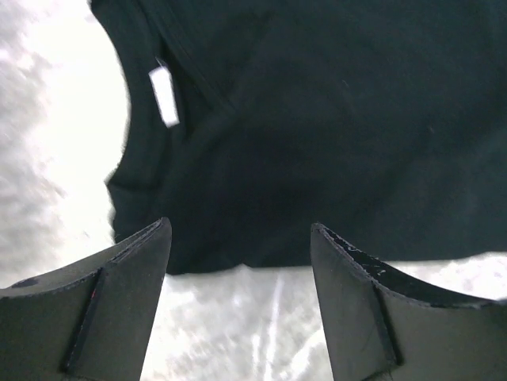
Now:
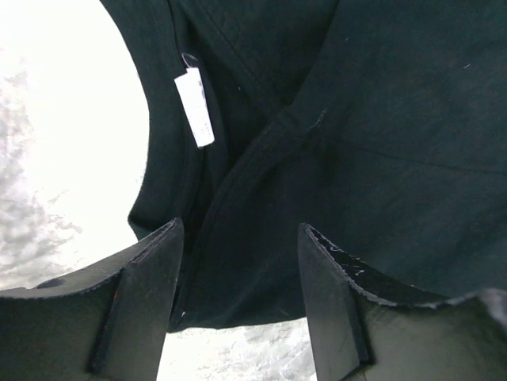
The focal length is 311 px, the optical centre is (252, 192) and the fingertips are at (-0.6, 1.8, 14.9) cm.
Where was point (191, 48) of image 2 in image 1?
[164, 59]
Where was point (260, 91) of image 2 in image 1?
[210, 90]
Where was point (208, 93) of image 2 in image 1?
[175, 89]
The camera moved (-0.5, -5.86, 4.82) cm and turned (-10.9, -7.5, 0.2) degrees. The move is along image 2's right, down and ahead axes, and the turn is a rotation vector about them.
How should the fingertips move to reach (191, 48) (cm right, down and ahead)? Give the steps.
Match in image 1: (164, 59)
Lens distortion: small
Without the rotation = (164, 59) rotated by (10.9, 7.5, -0.2) degrees = (199, -12)
Shift in y = -12 - 48 = -60 px
Pixels from centre = -12 - 192 = -204 px
Depth = (focal length × move down - pixels from centre × move ahead) / shift = (311 × (-5.86) - (-204) × 4.82) / (-60) = (-1822.46 - (-983.28)) / (-60) = -839.18 / (-60) = 14.0 cm
Right of the camera = (x - centre x) × depth / focal length = (191 - 252) × 14.0 / 311 = -2.7 cm
Down from the camera = (y - centre y) × depth / focal length = (48 - 192) × 14.0 / 311 = -6.5 cm
Offset = (right, down, depth) - fingertips = (-2.7, -6.5, 14.0) - (-0.6, 1.8, 14.9) = (-2.1, -8.3, -0.9) cm
Would the fingertips close on that exact spot? no
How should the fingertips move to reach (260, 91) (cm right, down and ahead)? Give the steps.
Match in image 1: (210, 90)
Lens distortion: small
Without the rotation = (210, 90) rotated by (10.9, 7.5, -0.2) degrees = (249, 21)
Shift in y = 21 - 91 = -70 px
Pixels from centre = 21 - 192 = -171 px
Depth = (focal length × move down - pixels from centre × move ahead) / shift = (311 × (-5.86) - (-171) × 4.82) / (-70) = (-1822.46 - (-824.22)) / (-70) = -998.24 / (-70) = 14.3 cm
Right of the camera = (x - centre x) × depth / focal length = (260 - 252) × 14.3 / 311 = 0.4 cm
Down from the camera = (y - centre y) × depth / focal length = (91 - 192) × 14.3 / 311 = -4.6 cm
Offset = (right, down, depth) - fingertips = (0.4, -4.6, 14.3) - (-0.6, 1.8, 14.9) = (1.0, -6.4, -0.6) cm
Would the fingertips close on that exact spot? no
